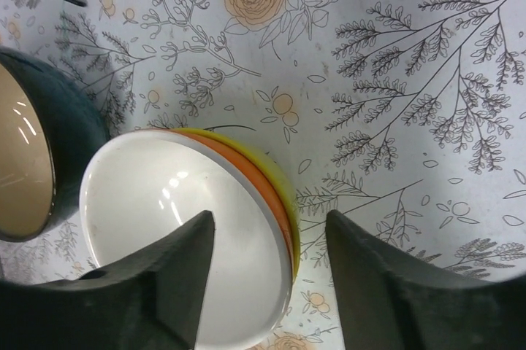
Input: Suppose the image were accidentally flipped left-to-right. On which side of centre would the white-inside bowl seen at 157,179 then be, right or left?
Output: right
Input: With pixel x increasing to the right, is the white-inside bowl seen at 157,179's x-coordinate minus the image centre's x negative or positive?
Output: negative
